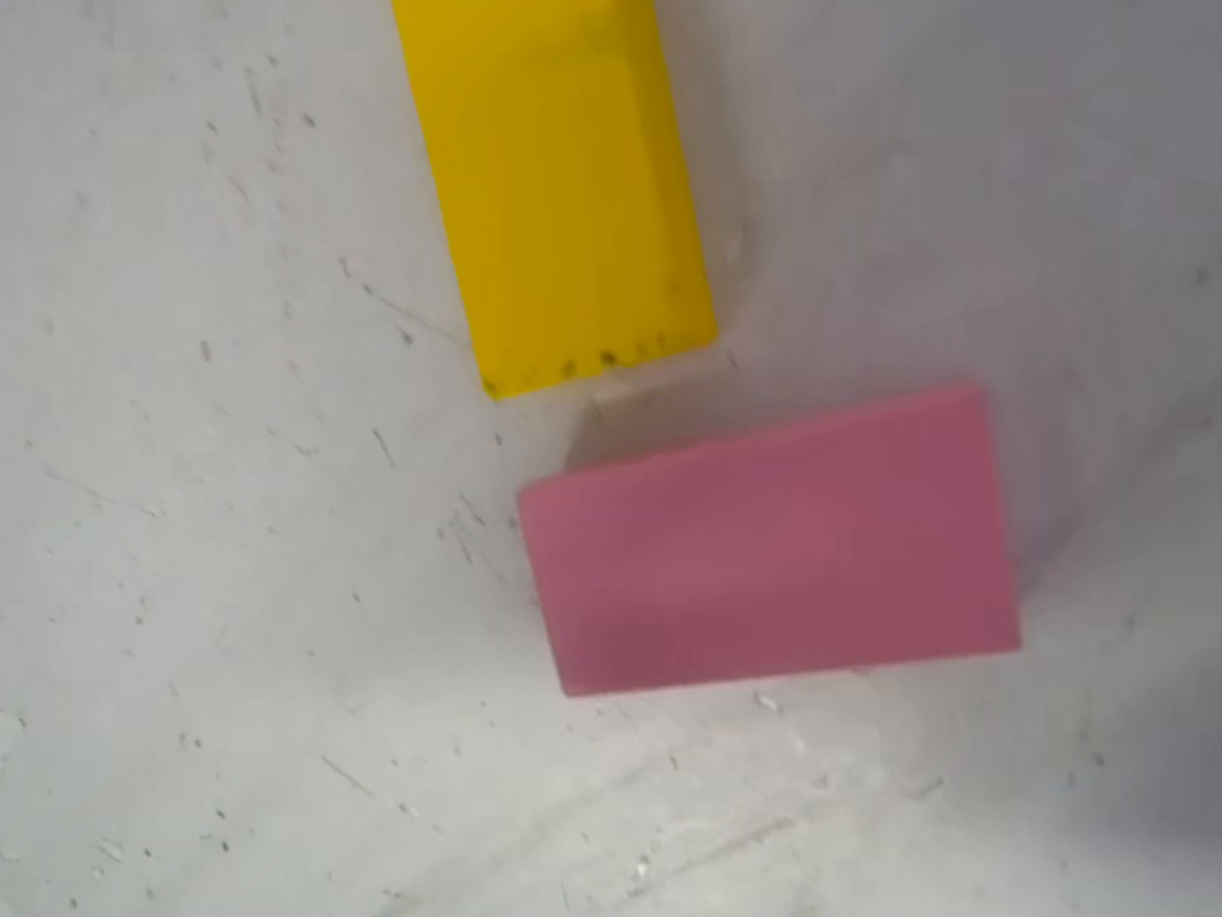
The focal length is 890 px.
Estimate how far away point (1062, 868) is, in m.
0.123
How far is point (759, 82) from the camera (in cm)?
11.2
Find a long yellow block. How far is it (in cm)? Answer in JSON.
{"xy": [542, 86], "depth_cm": 10.8}
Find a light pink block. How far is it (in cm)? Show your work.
Position in the image: (778, 542)
Edges: (539, 595), (1005, 514)
Size in the image = √((1005 - 539)² + (595 - 514)²) = 473 px
Actual size ≈ 6.0 cm
Distance = focal length × actual size / size in the image = 890 × 6.0 / 473 = 11.3 cm
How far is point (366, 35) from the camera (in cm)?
13.1
